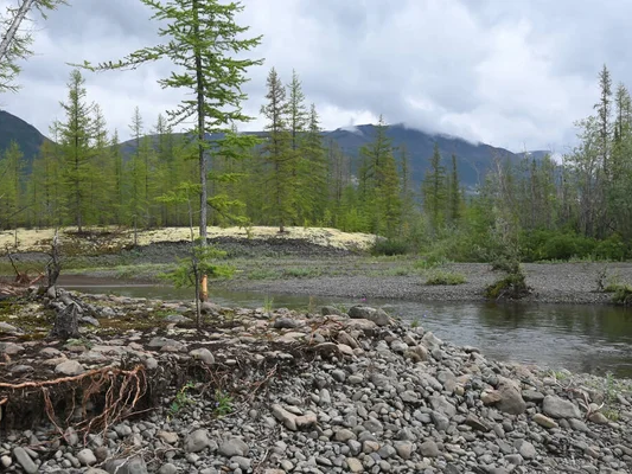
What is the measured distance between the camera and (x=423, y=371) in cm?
674

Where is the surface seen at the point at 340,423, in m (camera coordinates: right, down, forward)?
(0.25, 1.84, 5.15)

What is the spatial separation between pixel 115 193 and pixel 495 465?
58635mm

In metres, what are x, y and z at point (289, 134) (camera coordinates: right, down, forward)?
(-2.43, -9.56, 48.65)

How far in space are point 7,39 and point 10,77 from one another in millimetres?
939

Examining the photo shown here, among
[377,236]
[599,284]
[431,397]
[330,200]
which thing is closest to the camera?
[431,397]

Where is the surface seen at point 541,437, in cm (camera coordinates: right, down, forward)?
(240, 214, 556)

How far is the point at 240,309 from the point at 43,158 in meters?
60.4

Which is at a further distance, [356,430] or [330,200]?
[330,200]

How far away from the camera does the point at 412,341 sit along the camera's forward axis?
7821 mm

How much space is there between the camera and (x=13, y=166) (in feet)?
195

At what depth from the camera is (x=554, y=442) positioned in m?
5.49

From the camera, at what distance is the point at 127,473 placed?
3845 mm

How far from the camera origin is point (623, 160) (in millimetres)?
36167

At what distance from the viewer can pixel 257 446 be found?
455 centimetres

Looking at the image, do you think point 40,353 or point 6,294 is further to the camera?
point 6,294

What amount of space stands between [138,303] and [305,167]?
141 feet

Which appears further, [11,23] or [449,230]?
[449,230]

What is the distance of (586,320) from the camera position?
15.7m

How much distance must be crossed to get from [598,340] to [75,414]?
12.1 meters

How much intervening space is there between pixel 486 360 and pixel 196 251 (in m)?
4.79

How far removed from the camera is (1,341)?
18.2ft

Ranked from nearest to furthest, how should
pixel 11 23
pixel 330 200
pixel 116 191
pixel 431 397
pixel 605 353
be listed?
pixel 431 397, pixel 11 23, pixel 605 353, pixel 116 191, pixel 330 200
